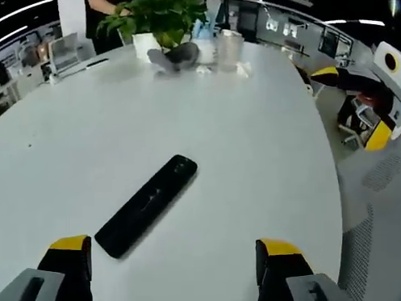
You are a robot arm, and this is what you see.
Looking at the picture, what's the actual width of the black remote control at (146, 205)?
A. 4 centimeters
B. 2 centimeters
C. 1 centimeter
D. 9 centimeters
A. 4 centimeters
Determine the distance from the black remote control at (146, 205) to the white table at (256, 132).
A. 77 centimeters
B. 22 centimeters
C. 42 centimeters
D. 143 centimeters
B. 22 centimeters
